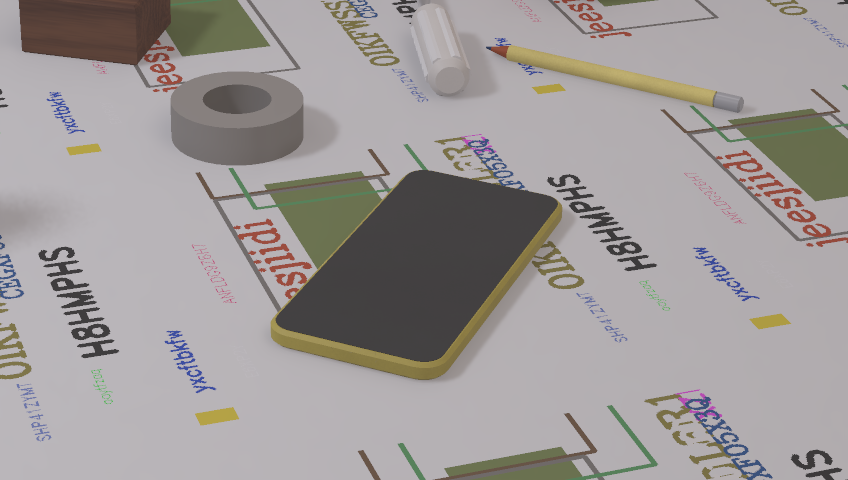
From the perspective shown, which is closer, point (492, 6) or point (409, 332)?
point (409, 332)

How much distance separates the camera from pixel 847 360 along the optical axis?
0.873 meters

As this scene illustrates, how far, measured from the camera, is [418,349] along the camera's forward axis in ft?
2.805

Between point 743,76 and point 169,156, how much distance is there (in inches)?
11.71

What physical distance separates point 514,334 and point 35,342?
0.624ft

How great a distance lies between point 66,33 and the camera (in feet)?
3.598

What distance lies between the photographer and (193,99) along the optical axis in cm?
102.1

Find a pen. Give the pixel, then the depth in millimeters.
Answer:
(620, 77), 1088 millimeters

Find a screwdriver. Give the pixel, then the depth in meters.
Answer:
(439, 49), 1.076 meters

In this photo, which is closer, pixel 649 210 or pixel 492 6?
pixel 649 210

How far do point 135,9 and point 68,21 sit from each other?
3.7cm

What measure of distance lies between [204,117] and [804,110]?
295 mm

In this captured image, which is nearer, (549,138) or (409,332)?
(409,332)

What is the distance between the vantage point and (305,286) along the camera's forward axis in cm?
89.5

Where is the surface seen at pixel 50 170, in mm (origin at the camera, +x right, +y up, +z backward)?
(-169, 31, -996)

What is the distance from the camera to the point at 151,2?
3.629 ft

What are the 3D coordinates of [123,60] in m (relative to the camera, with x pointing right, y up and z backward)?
(-0.150, 0.090, -1.097)

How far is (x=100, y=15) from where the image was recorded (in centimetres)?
108.8

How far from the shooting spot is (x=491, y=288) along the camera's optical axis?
0.898m
